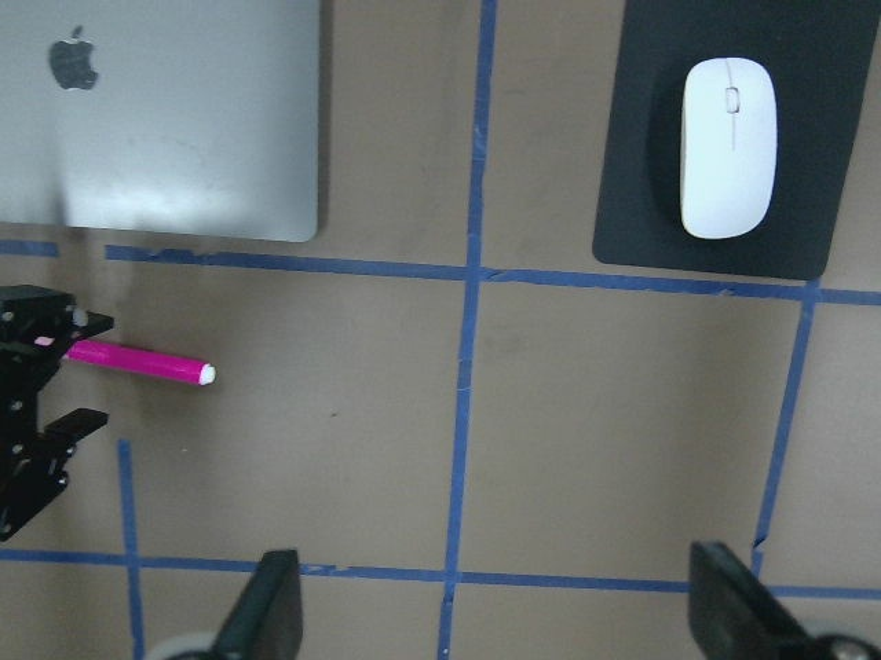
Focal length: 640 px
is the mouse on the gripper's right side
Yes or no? yes
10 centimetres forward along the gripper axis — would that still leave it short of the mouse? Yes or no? yes
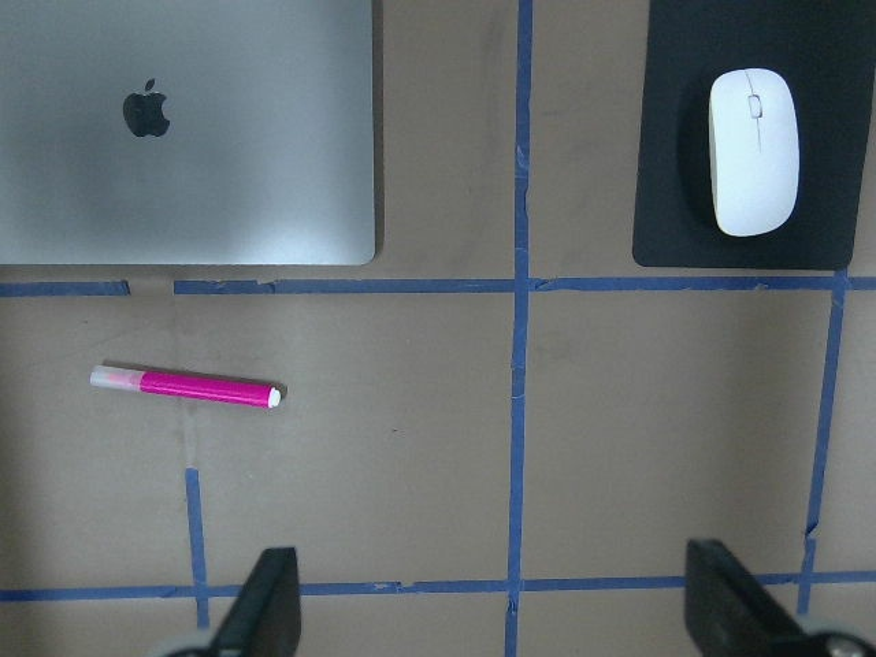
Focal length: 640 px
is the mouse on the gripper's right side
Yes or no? yes
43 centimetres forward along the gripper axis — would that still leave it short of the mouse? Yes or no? no
